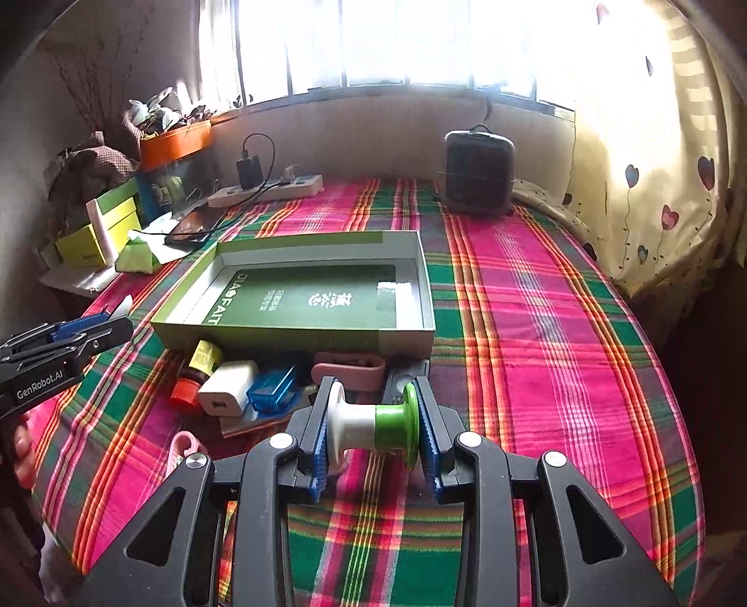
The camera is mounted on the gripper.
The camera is 16.5 cm above the work surface.
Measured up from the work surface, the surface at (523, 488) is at 8.4 cm.
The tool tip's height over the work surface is 5.2 cm.
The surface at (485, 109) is 17.3 cm above the work surface.
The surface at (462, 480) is 8.7 cm above the work surface.
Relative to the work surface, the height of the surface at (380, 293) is 0.0 cm.
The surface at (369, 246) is 1.9 cm above the work surface.
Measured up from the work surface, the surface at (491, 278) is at 0.0 cm.
